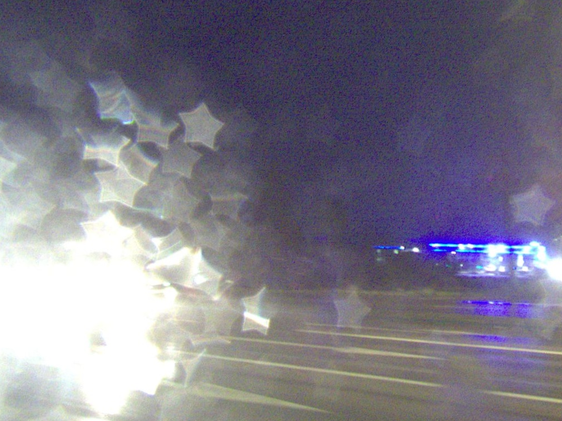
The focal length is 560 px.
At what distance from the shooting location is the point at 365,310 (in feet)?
52.4

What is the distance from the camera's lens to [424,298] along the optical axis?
2806 centimetres

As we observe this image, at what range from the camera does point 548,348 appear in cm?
895

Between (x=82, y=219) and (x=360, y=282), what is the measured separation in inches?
1387

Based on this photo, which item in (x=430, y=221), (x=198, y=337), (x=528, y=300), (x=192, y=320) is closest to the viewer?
(x=198, y=337)

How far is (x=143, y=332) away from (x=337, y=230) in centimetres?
3358

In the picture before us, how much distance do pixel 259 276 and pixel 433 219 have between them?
33.9 m

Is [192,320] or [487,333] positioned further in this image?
[192,320]

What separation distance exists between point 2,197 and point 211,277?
40255 mm

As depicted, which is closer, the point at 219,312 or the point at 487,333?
the point at 487,333

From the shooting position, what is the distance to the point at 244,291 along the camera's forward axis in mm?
32847

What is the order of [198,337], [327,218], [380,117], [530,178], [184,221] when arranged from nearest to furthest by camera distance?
[380,117]
[198,337]
[530,178]
[327,218]
[184,221]

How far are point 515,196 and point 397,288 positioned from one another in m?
8.75

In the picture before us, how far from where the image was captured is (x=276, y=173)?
1939 inches

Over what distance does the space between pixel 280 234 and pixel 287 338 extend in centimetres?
3687

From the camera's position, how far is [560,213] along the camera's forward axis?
102ft

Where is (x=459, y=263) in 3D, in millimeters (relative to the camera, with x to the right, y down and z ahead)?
(13877, 3966, 41796)

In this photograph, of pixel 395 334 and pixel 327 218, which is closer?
pixel 395 334

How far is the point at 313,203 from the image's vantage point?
150ft

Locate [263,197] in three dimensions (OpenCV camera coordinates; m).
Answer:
(-1.41, -1.04, 47.94)

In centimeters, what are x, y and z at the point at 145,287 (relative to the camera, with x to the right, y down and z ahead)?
(-289, 165, 1265)

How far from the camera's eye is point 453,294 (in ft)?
93.1

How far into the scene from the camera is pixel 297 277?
35373 millimetres
